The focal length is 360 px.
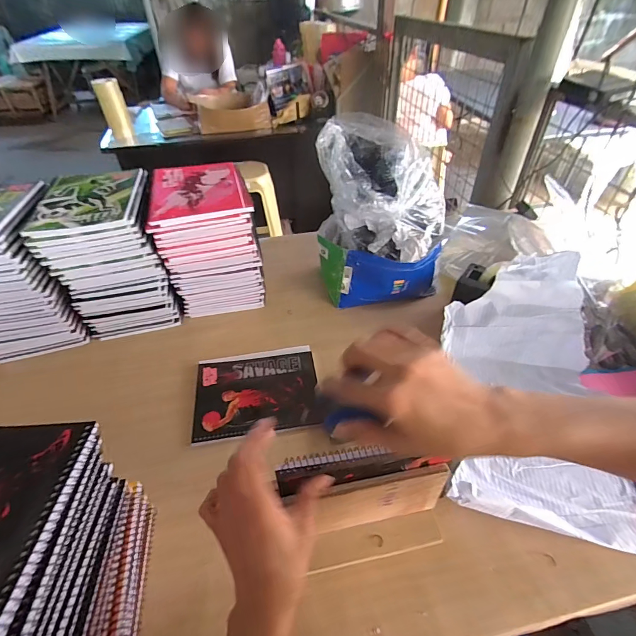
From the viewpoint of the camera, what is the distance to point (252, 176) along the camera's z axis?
202.7 centimetres

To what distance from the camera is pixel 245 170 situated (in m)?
2.083

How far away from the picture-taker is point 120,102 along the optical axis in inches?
78.74

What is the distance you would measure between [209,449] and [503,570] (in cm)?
39.6

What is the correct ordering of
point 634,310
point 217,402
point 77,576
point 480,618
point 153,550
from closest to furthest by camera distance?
point 77,576
point 480,618
point 153,550
point 217,402
point 634,310

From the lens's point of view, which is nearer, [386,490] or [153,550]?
[386,490]

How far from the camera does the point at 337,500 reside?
369 millimetres

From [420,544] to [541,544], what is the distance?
5.71 inches

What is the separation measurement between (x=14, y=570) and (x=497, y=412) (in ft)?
1.087

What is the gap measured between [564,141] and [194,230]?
0.879m

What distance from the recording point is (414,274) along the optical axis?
666 millimetres

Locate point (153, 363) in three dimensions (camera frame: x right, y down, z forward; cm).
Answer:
(-29.6, 8.1, 65.2)

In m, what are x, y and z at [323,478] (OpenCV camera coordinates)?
(0.006, 0.153, 0.346)

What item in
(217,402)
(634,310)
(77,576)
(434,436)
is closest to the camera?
(434,436)

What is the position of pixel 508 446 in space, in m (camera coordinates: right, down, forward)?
(0.133, 0.090, 0.253)

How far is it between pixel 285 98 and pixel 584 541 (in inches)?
99.83

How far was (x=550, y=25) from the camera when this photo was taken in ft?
2.656

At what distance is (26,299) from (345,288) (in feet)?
1.820

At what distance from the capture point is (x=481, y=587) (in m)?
0.401

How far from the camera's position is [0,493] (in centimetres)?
26.9

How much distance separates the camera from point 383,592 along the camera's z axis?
393mm

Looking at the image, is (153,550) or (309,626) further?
(153,550)
